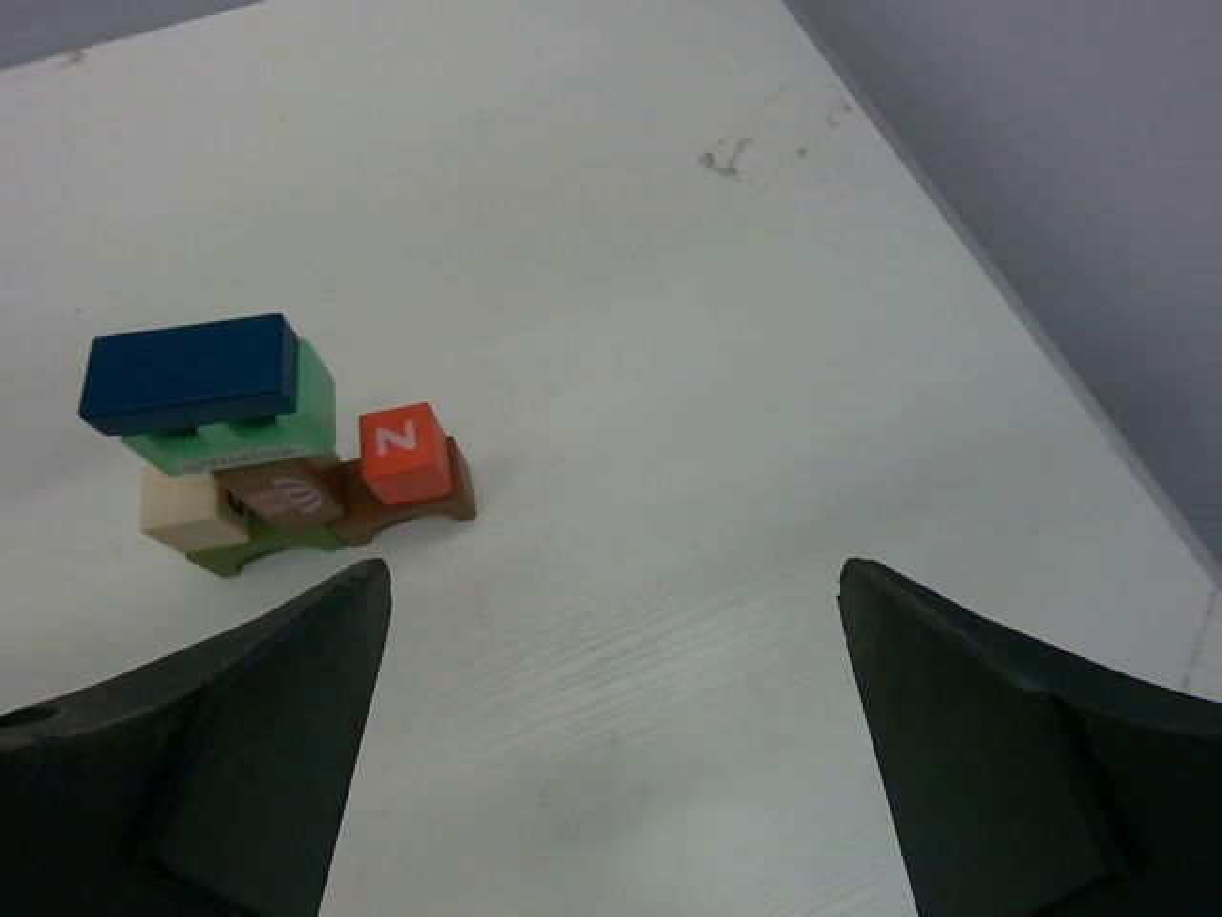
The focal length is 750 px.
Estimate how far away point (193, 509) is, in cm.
28.2
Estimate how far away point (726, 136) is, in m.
0.415
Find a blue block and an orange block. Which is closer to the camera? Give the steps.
Blue block: pixel (226, 371), depth ≈ 23.5 cm
Orange block: pixel (405, 457), depth ≈ 29.1 cm
Depths: 23.5 < 29.1
Closer to the camera: blue block
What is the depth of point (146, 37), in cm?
47.1
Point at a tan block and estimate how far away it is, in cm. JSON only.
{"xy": [188, 514], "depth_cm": 28.2}
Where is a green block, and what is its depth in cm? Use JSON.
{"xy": [298, 434], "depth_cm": 25.7}
